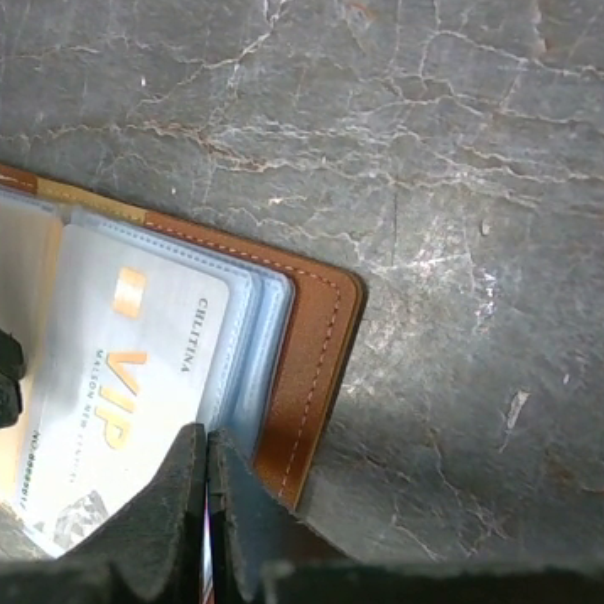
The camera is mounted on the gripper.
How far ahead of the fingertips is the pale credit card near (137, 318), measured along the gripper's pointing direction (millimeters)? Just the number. 30
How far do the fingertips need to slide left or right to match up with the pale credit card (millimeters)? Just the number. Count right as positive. -16
